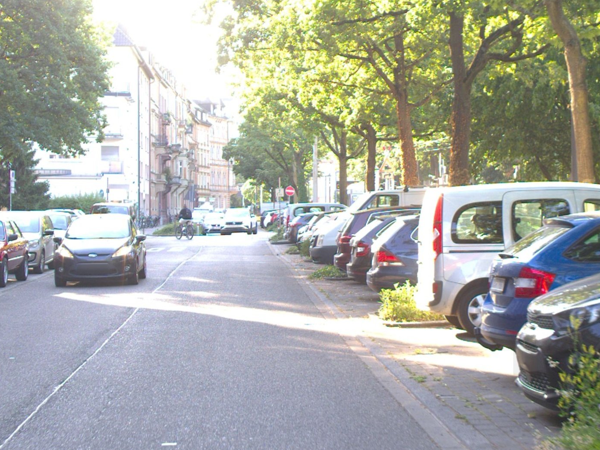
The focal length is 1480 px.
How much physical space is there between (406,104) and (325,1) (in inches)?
565

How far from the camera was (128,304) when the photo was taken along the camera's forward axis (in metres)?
23.8

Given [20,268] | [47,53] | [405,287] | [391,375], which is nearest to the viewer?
[391,375]

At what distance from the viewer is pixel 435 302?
1804 centimetres

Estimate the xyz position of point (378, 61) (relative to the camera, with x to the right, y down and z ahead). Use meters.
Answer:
(2.36, -4.88, 44.47)

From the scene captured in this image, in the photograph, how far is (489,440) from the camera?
967cm

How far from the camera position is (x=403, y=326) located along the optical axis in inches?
765

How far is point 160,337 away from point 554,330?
8465 millimetres

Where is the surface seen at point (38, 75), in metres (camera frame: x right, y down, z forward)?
(-9.82, -5.56, 55.30)

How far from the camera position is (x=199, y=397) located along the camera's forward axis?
12.1 m

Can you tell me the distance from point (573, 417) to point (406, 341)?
868 cm

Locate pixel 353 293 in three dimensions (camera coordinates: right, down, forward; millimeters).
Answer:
(978, 1259, 27343)

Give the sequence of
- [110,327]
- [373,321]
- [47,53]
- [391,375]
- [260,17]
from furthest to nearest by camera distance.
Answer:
[47,53]
[260,17]
[373,321]
[110,327]
[391,375]

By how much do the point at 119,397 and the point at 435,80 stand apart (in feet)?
110

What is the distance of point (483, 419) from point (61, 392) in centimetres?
387

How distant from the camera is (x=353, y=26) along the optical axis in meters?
36.7

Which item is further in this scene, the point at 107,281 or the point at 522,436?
the point at 107,281

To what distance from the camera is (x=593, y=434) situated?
8.67 meters

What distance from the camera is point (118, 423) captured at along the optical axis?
35.0 feet

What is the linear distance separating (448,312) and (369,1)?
69.1 feet

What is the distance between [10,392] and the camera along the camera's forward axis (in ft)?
40.9

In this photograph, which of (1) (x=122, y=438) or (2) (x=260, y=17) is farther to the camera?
(2) (x=260, y=17)

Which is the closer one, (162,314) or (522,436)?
(522,436)
